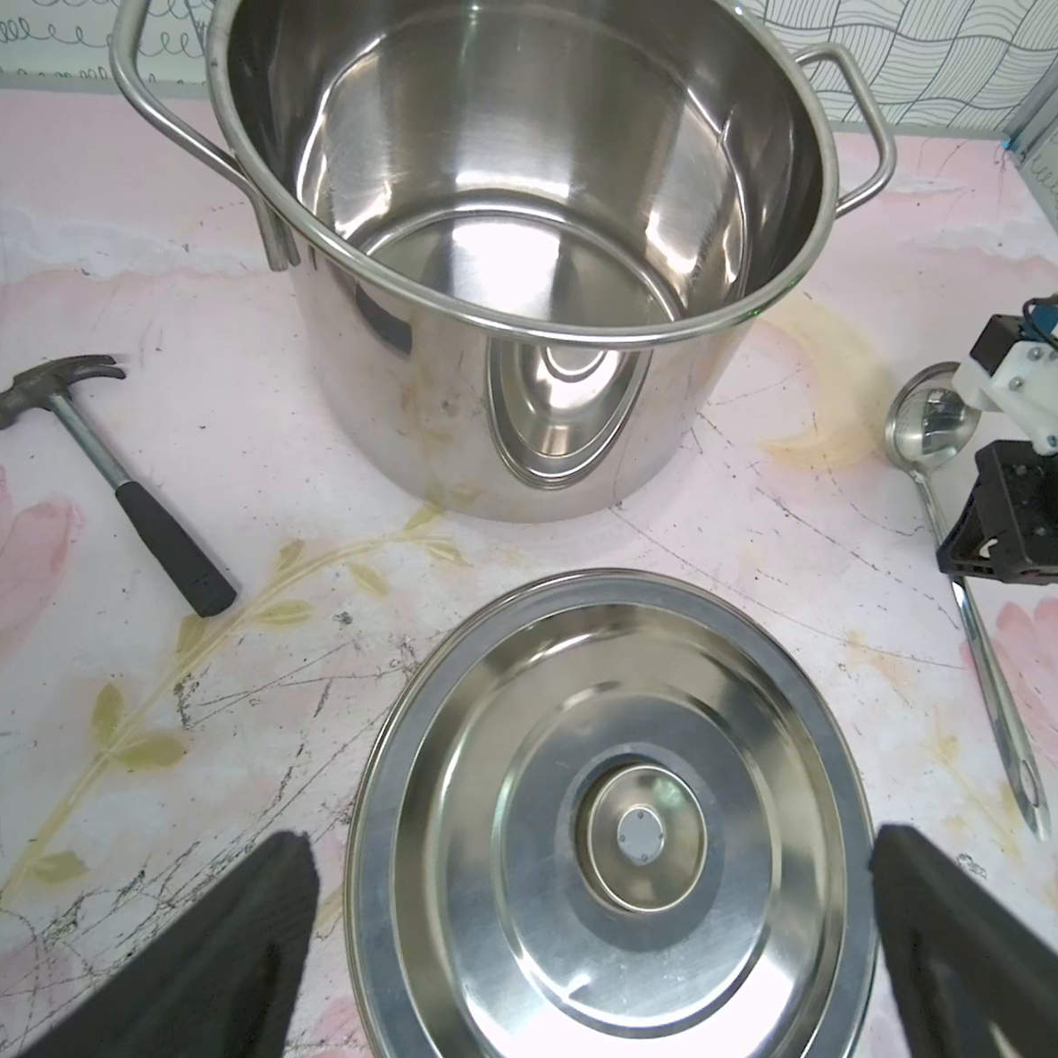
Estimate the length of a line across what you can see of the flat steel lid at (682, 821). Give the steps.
Physical size ≈ 26.4 cm
Edges: (355, 821), (867, 821)
Apparent size = 867 − 355 = 512 px
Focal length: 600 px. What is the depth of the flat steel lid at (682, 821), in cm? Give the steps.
Depth = focal length × physical size / apparent size = 600 × 26.4 / 512 = 30.9 cm
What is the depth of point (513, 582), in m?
0.344
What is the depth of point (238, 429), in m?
0.348
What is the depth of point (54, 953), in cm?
24.5
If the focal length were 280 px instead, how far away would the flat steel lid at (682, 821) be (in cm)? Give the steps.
Depth = focal length × physical size / apparent size = 280 × 26.4 / 512 = 14.4 cm
